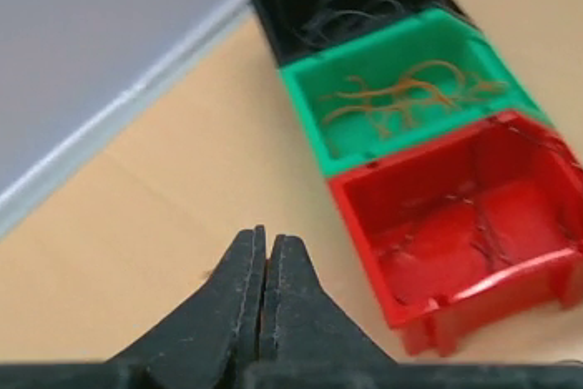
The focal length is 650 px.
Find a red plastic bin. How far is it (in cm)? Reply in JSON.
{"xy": [482, 223], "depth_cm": 48.6}
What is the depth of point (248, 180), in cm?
56.5
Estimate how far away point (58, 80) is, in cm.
61.8
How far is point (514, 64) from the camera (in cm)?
57.8
